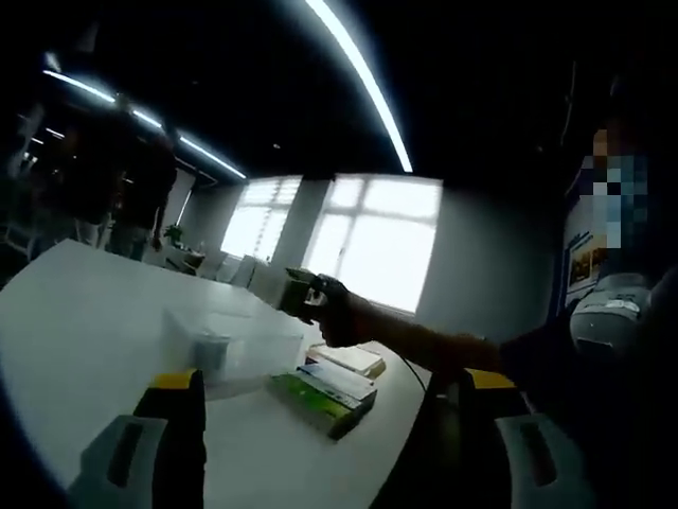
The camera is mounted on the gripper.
What's farther from the viewpoint: the spot at x=492, y=327 or the spot at x=215, y=351?
1. the spot at x=492, y=327
2. the spot at x=215, y=351
1
What's farther from the viewpoint: the spot at x=188, y=299 or the spot at x=237, y=390?
1. the spot at x=188, y=299
2. the spot at x=237, y=390
1
What's farther from the viewpoint: the spot at x=392, y=206 or the spot at x=292, y=419?
1. the spot at x=292, y=419
2. the spot at x=392, y=206
2
